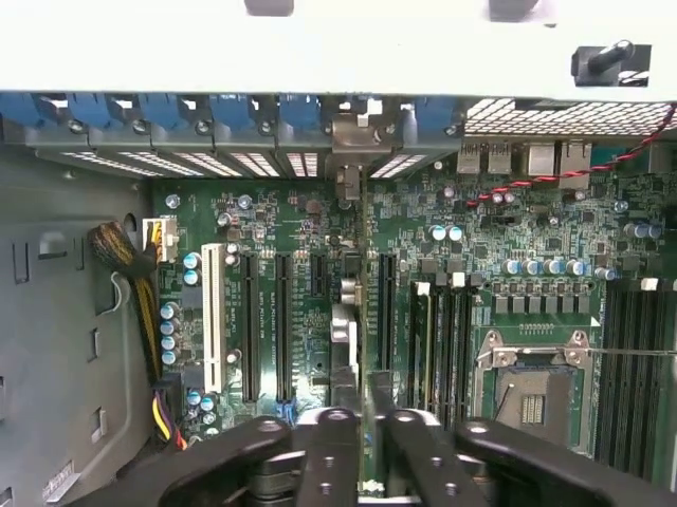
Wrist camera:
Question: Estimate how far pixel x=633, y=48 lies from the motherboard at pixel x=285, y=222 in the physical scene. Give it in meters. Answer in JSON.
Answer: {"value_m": 0.184}

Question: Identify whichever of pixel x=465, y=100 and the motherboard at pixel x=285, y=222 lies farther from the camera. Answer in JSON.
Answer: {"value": "motherboard at pixel x=285, y=222"}

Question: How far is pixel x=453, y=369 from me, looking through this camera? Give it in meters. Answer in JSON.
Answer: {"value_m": 0.257}

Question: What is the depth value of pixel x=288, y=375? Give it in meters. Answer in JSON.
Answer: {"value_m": 0.254}

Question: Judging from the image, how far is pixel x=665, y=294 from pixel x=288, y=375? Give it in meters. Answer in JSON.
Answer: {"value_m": 0.241}

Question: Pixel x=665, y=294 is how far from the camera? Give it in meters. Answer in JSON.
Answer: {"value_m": 0.258}

